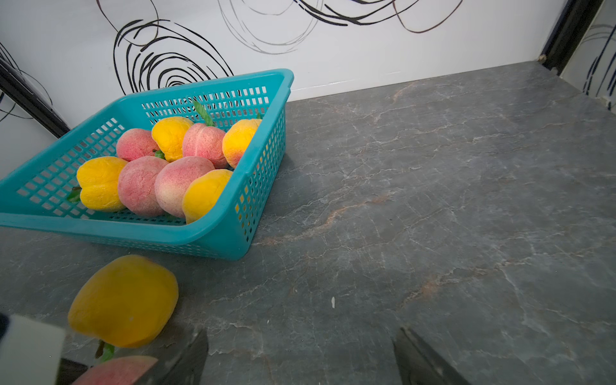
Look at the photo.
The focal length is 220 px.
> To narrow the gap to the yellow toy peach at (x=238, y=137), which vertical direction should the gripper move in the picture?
up
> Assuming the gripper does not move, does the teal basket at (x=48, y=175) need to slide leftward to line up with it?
No
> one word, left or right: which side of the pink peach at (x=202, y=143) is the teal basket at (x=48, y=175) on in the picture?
left
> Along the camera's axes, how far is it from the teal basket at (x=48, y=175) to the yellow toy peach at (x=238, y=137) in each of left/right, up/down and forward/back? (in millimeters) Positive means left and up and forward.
[-278, 46, -21]
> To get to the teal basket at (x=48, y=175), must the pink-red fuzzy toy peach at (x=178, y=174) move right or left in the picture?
left
